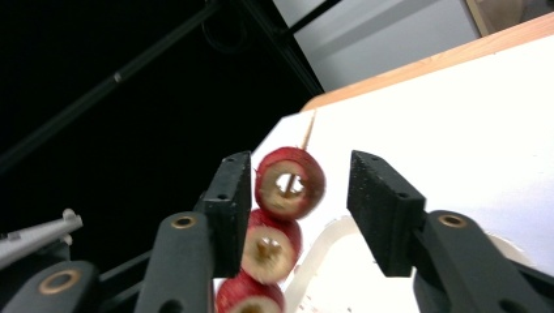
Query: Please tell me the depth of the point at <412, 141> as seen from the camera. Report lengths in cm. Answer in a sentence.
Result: From the lens, the point at <412, 141> is about 28.8 centimetres away.
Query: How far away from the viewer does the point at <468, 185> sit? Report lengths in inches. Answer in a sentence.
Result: In this image, the depth of the point at <468, 185> is roughly 8.1 inches.
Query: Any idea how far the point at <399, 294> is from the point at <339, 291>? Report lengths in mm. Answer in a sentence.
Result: The vector from the point at <399, 294> to the point at <339, 291> has a length of 46 millimetres.
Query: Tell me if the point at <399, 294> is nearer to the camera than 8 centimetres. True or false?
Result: false
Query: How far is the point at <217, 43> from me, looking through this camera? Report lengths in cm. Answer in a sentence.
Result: Relative to the camera, the point at <217, 43> sits at a depth of 130.7 centimetres.
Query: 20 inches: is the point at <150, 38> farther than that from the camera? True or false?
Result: true
